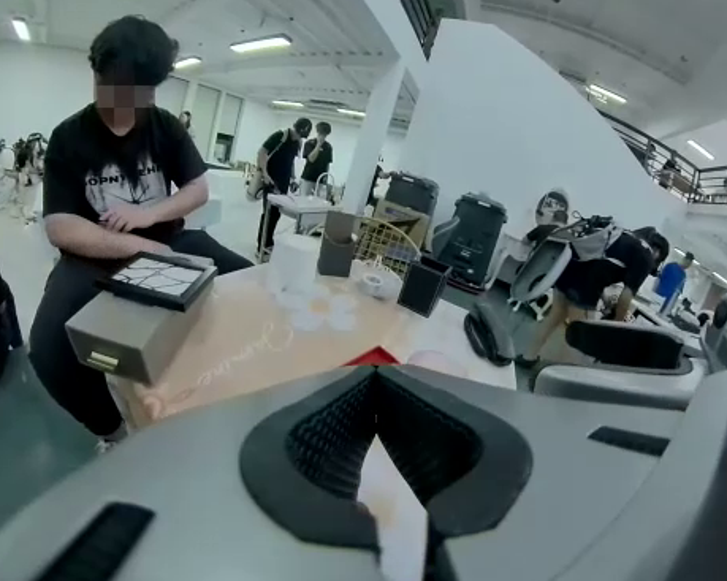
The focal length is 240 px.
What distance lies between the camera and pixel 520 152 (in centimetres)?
232.8

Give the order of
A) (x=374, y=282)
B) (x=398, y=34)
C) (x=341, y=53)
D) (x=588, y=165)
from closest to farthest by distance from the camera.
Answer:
(x=374, y=282) < (x=398, y=34) < (x=588, y=165) < (x=341, y=53)

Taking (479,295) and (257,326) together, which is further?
(479,295)

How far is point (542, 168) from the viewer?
7.531ft

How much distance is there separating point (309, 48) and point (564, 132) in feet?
11.941

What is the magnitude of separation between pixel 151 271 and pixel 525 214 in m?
3.413

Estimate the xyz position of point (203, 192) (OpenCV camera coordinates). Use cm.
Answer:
(-55.2, -31.6, 68.7)

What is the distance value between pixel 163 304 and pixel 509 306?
288.3 centimetres

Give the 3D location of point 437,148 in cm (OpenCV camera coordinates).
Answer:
(98.1, -185.4, 269.3)

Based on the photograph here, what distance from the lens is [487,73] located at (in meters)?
2.091

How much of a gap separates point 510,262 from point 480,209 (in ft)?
3.181

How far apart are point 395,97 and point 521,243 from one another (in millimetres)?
2291

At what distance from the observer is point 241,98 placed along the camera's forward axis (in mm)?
3807

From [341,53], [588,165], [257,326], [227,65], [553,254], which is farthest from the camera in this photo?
[227,65]

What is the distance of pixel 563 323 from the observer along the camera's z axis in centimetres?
128.6

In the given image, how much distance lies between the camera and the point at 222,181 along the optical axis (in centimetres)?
277.5

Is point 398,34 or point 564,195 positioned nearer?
point 398,34

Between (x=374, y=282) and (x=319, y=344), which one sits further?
(x=374, y=282)

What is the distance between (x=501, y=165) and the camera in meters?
2.467

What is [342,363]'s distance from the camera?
14.67 inches

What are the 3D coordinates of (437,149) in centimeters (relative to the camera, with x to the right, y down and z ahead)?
(98.1, -183.3, 269.9)

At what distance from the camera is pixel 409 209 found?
232.0 centimetres

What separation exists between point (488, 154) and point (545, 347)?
93.93 inches
